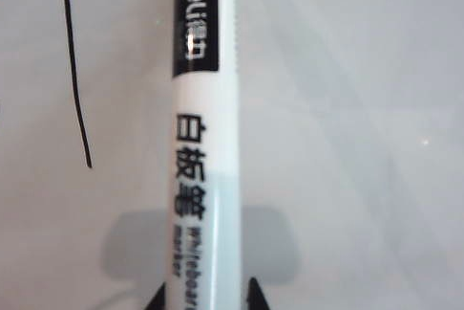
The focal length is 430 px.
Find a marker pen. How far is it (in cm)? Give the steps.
Pixel: (202, 131)
Endpoints: (174, 120), (239, 120)
Apparent size = 239 - 174 = 65 px
Real size ≈ 1.4 cm
Distance = focal length * real size / apparent size = 430 * 1.4 / 65 = 9.3 cm
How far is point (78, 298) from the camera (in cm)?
23.3
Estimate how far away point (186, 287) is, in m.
0.079
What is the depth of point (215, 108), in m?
0.089
